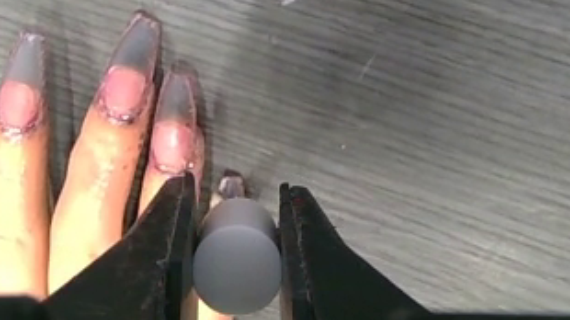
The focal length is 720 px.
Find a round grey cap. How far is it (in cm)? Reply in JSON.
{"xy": [238, 256], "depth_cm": 12.2}
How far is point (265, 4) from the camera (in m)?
0.14
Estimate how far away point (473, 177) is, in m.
0.15
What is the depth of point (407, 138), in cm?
14.8
